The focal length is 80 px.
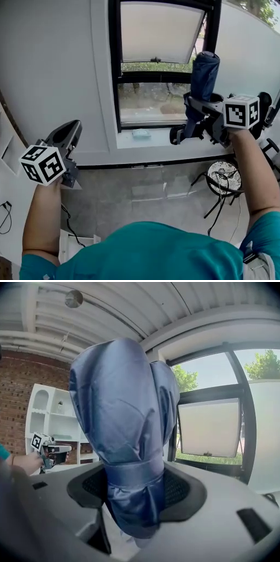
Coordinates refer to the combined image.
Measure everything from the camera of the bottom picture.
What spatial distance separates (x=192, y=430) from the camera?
1.052 meters

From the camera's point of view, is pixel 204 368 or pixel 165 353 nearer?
pixel 204 368

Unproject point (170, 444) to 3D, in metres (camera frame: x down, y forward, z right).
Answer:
(0.288, 1.006, 0.395)

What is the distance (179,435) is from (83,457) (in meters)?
1.475

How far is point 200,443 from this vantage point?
0.994 m

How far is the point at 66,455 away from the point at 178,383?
1.449 m

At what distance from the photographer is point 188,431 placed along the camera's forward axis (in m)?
1.089

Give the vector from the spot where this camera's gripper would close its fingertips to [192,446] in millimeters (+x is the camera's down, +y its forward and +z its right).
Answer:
(289, 968, 772)

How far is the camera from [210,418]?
896mm

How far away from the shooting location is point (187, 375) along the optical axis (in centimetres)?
104.8

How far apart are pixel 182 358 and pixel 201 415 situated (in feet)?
3.008

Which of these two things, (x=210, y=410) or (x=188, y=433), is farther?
(x=188, y=433)

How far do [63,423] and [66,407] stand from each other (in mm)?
254

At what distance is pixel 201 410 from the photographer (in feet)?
3.149

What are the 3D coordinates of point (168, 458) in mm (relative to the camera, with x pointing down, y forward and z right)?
(467, 993, 373)

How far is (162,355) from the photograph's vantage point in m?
1.056

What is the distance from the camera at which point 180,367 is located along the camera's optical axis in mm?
1116

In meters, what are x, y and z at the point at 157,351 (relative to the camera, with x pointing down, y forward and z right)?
(-1.041, 0.989, 0.276)

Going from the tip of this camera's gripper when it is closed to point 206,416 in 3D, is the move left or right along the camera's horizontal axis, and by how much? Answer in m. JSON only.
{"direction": "right", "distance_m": 0.881}

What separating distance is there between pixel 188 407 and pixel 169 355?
0.853 metres

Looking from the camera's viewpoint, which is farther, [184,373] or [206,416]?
[184,373]

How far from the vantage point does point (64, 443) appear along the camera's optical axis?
1.005 meters

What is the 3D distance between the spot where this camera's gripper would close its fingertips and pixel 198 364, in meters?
1.497

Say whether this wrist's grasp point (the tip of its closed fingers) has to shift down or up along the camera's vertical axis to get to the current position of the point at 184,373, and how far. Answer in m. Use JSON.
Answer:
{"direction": "up", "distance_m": 0.793}

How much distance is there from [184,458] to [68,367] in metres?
2.516
